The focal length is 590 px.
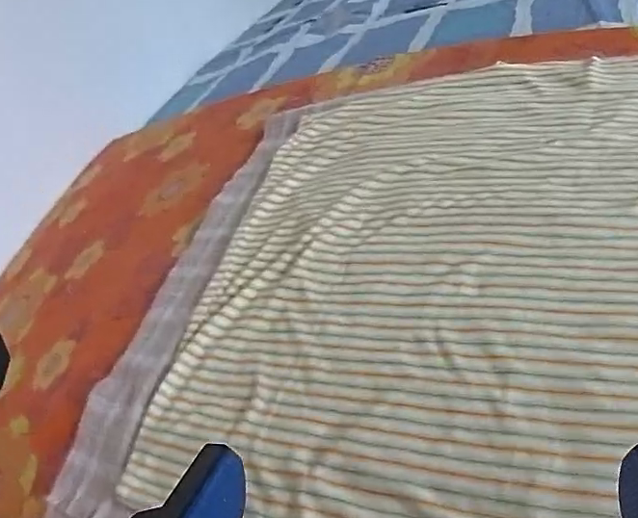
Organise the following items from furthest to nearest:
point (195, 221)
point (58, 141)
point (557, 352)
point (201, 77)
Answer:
point (201, 77) → point (58, 141) → point (195, 221) → point (557, 352)

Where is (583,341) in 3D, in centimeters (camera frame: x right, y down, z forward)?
(14.0, 4.4, 29.3)

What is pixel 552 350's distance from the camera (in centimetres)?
29.7

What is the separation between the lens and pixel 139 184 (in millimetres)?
797

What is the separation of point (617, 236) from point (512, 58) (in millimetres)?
325

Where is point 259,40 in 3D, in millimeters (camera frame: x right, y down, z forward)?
(-138, -460, 1201)

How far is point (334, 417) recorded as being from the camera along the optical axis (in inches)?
13.13

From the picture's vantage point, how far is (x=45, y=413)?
508 millimetres

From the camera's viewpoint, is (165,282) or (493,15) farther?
(493,15)

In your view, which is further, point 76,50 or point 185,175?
point 76,50

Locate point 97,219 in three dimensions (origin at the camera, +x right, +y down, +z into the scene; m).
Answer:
(-0.312, -0.058, 0.791)

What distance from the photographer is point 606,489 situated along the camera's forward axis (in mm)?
229

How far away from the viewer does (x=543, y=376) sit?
11.39 inches

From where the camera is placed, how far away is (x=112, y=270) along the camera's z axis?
2.109 feet

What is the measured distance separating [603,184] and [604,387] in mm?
165

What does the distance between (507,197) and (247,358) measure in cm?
21.4

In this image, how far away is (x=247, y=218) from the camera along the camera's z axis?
1.754 feet

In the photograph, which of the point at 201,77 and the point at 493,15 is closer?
the point at 493,15

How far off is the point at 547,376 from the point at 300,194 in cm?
29.9

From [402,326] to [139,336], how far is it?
252mm

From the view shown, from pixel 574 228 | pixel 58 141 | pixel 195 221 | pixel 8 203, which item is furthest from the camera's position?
pixel 58 141

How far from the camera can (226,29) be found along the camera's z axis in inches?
52.02

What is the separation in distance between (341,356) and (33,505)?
0.30 m
